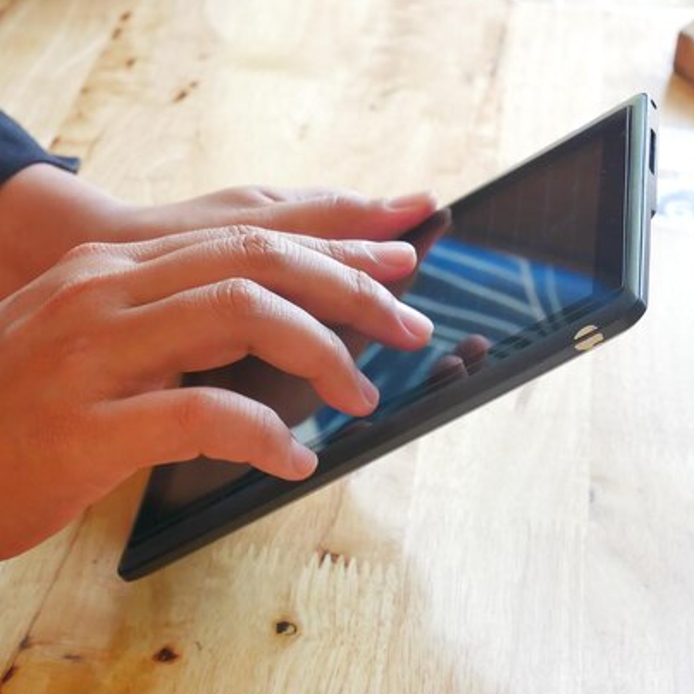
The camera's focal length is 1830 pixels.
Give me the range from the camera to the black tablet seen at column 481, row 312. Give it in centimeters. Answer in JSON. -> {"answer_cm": 50.9}
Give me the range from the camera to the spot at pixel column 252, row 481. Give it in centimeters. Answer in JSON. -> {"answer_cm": 50.7}
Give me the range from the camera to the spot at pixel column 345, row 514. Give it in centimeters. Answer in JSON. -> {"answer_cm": 53.8}
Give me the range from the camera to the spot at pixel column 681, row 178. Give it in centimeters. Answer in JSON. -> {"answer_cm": 66.6}
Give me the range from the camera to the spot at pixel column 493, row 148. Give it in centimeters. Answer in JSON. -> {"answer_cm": 67.4}
